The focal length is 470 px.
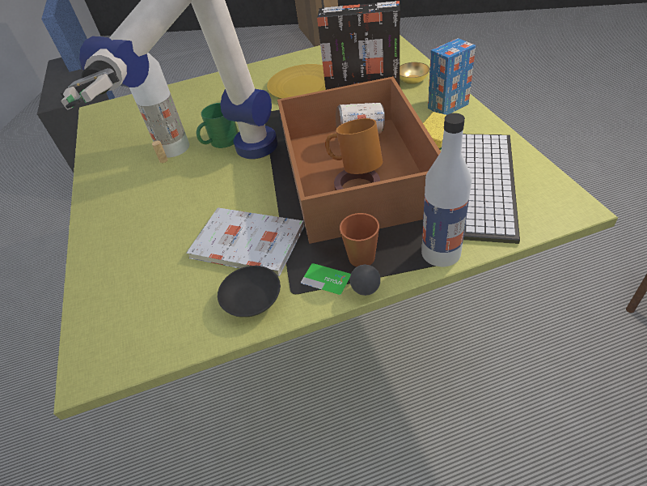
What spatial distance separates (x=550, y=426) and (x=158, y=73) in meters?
1.538

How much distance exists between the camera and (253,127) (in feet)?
3.851

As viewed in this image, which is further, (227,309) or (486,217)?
(486,217)

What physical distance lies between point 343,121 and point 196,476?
3.937ft

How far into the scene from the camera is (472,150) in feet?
3.656

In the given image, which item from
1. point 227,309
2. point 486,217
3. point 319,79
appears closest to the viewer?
point 227,309

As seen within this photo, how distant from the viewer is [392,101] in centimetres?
121.4

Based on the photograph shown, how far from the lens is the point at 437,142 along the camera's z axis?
1.144 m

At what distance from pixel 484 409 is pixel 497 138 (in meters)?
0.911

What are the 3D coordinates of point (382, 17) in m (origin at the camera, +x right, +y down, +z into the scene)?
(0.139, -0.527, 1.097)

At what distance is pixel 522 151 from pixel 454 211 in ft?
1.440

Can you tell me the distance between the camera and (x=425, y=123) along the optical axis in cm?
119.1

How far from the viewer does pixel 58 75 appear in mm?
2430

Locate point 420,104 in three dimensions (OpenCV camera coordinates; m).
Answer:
(0.270, -0.385, 1.309)

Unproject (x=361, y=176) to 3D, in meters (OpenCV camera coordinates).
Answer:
(0.090, -0.155, 1.102)

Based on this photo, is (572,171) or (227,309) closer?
(227,309)

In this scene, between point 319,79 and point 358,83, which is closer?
point 358,83

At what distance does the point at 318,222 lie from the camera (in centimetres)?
94.5

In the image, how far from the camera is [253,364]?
1767 mm

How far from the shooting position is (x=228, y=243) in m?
0.987

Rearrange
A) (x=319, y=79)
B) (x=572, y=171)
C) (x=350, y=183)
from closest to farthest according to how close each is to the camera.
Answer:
(x=350, y=183) → (x=319, y=79) → (x=572, y=171)

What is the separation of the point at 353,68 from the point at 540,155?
0.503 m

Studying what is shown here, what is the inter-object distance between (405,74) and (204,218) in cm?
77.1
